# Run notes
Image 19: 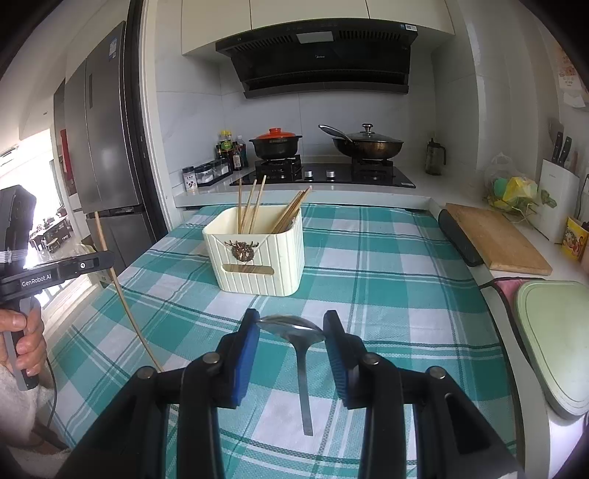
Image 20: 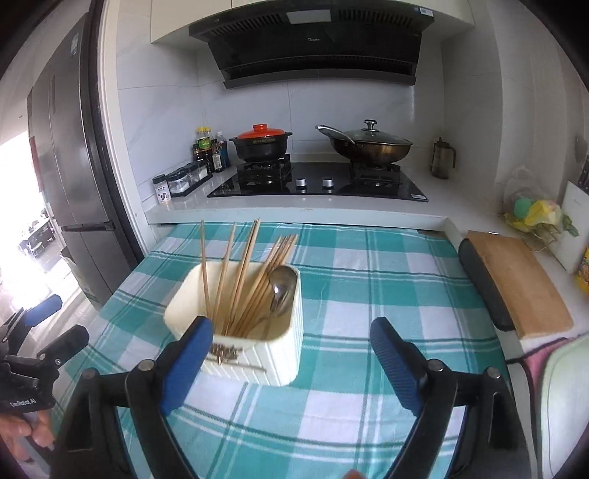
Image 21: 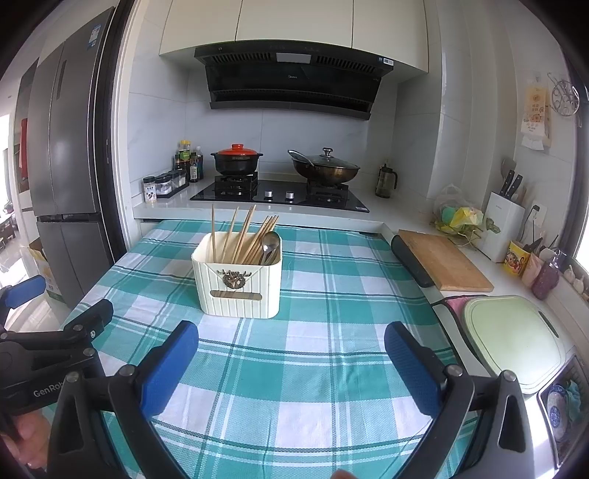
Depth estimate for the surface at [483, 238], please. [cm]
64.9 centimeters

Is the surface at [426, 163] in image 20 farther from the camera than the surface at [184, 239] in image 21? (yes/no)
yes

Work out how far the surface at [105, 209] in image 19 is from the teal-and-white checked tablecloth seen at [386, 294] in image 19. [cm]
145.7 centimeters

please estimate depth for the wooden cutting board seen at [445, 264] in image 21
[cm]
51.6 centimeters

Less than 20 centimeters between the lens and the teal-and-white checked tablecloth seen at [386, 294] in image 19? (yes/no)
no

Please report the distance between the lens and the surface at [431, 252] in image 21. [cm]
56.9 centimeters

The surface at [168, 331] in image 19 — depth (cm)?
33.8 centimeters

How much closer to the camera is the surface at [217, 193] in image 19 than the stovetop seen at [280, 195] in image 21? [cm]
14.5 centimeters

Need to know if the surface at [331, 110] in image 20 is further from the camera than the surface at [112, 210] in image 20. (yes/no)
yes

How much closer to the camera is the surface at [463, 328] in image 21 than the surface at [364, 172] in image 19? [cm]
54.5 centimeters

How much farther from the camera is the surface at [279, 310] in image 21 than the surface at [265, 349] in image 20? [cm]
23.8 centimeters

